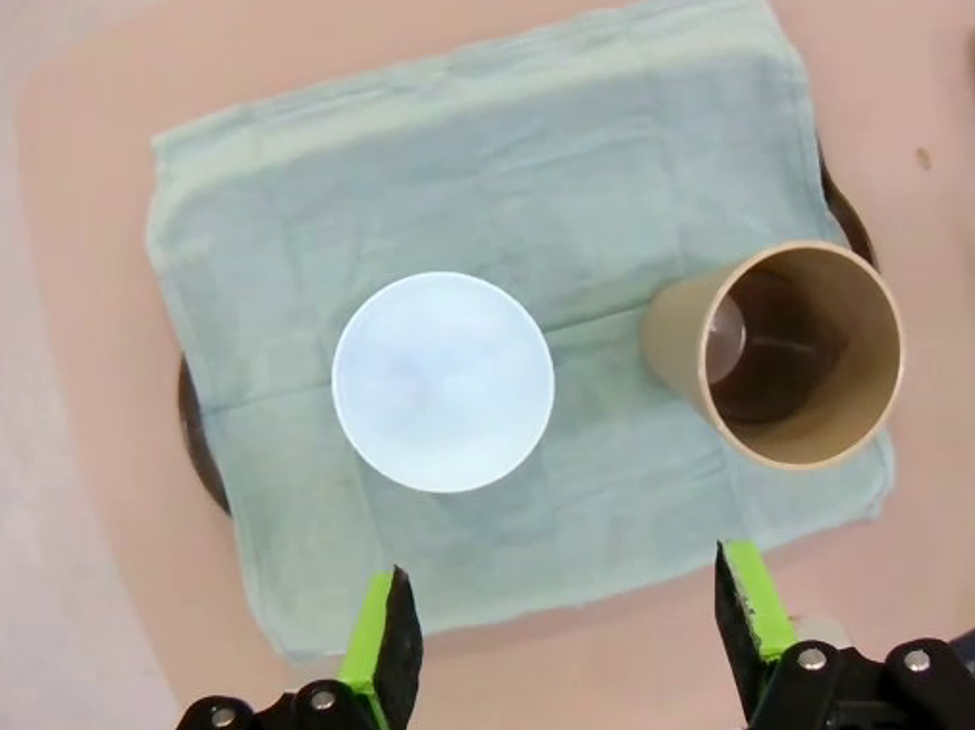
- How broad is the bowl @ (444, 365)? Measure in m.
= 0.118
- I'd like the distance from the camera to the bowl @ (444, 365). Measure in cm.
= 37.2
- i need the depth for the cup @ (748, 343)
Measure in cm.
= 40.4
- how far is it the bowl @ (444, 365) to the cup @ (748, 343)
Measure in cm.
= 18.1
